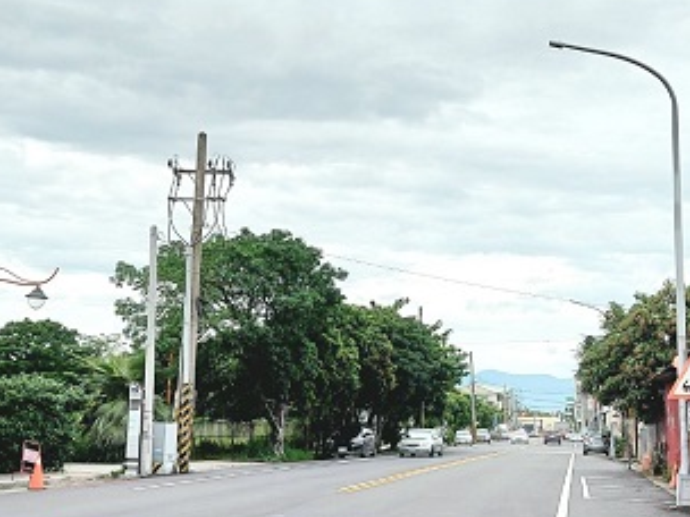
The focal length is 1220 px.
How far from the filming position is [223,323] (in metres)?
51.0

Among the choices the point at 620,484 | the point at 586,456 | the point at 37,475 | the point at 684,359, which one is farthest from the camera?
the point at 586,456

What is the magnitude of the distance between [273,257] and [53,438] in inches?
717

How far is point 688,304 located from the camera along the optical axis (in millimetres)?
39280

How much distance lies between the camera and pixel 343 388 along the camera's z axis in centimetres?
5892

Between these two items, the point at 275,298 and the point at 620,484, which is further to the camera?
the point at 275,298

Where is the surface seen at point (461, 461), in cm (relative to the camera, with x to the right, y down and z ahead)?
(486, 845, 5074)

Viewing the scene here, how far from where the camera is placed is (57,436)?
34.8 m

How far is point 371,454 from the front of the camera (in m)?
66.6

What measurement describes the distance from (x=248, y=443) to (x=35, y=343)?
14893mm

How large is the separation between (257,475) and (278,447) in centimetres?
1726

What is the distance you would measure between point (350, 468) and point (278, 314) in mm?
11050

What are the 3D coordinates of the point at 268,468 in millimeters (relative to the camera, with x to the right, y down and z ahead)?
(-2680, 7398, 43044)

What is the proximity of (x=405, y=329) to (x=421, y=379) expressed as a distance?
329cm

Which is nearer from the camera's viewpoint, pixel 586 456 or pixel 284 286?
pixel 284 286

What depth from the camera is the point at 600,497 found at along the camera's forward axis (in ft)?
90.4

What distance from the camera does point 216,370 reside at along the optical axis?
5127 cm

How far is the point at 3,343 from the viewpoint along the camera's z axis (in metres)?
65.6

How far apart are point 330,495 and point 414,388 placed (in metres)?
52.7

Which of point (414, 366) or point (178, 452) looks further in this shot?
point (414, 366)

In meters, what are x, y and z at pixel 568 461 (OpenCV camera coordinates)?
(10.13, 9.21, 55.28)

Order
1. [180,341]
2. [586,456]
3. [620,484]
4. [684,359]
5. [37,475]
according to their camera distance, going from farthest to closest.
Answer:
[586,456] → [180,341] → [620,484] → [37,475] → [684,359]

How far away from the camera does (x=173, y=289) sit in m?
51.8
